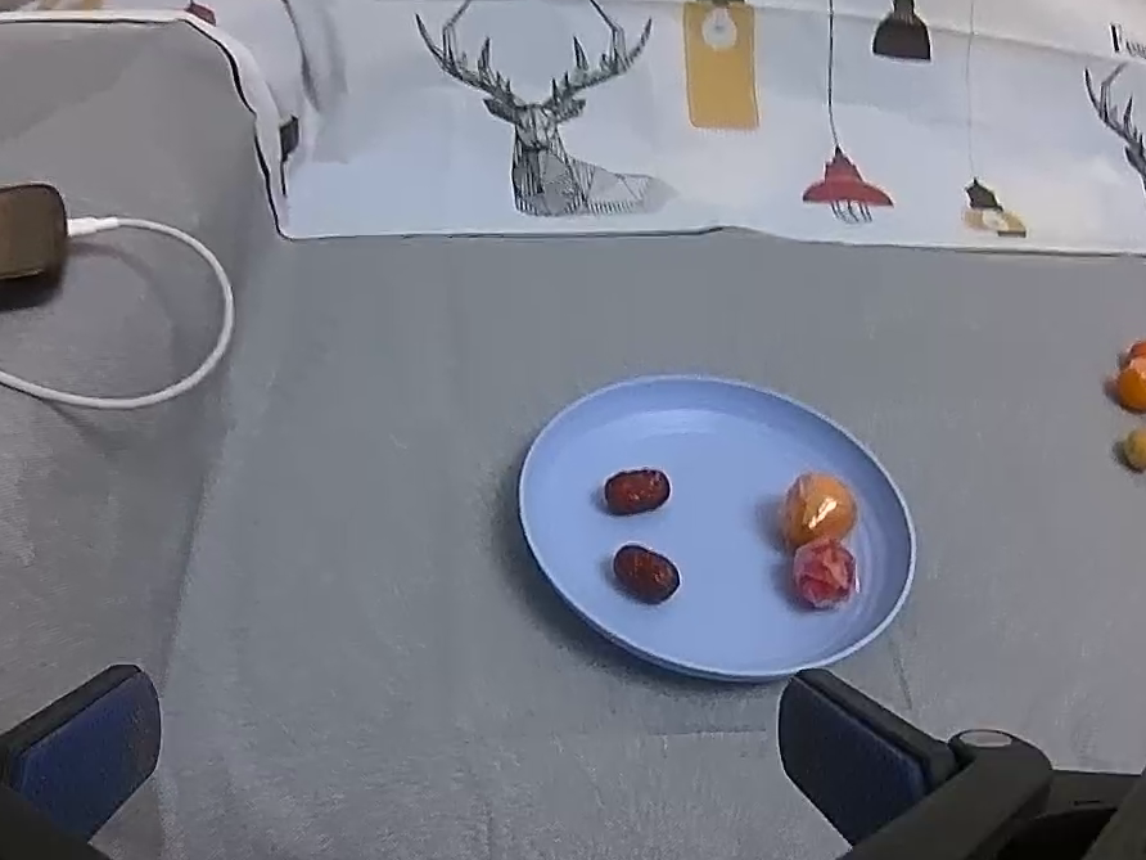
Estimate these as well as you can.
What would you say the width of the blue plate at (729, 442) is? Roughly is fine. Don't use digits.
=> Twenty centimetres
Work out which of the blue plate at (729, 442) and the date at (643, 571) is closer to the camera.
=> The date
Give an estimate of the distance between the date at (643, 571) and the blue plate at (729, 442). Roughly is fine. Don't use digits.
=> Twelve centimetres
